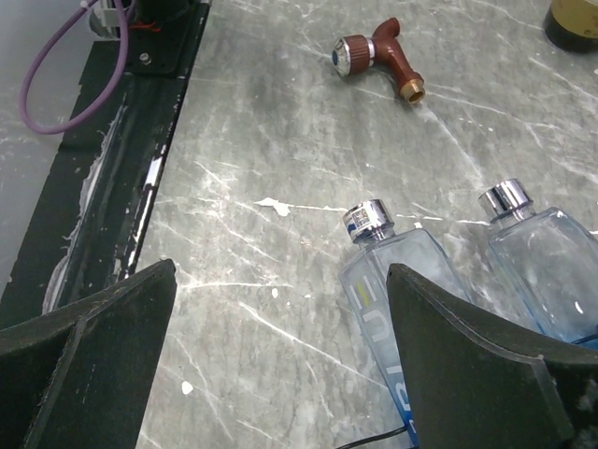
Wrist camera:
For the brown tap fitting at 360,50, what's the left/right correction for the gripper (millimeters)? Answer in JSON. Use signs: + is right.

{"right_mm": 71}

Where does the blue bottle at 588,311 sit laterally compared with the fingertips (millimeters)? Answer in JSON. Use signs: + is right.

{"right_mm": 198}

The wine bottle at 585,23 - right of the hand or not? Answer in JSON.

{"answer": true}

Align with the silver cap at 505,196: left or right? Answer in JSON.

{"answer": "right"}

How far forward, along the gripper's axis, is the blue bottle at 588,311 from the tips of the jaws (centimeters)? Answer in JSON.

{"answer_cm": 4.4}

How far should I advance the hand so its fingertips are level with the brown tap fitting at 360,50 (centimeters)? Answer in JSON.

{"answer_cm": 31.2}

